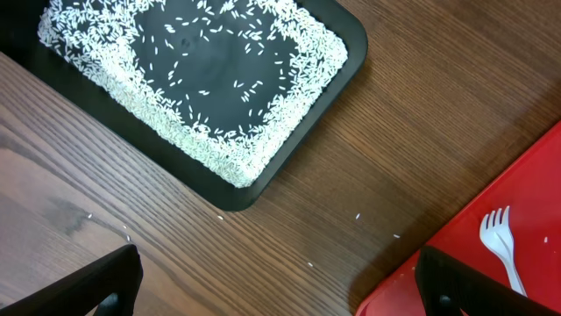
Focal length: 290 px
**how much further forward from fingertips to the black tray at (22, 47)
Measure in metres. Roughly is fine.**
0.20 m

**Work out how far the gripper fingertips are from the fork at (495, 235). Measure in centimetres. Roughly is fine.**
27 cm

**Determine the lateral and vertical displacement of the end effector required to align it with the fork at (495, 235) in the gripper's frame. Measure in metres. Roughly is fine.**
0.20 m to the right and 0.11 m down

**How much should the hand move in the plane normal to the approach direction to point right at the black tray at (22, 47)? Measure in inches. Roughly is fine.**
9 in to the left and 2 in up

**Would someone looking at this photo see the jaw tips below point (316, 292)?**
no

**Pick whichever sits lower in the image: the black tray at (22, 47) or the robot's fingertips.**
the robot's fingertips

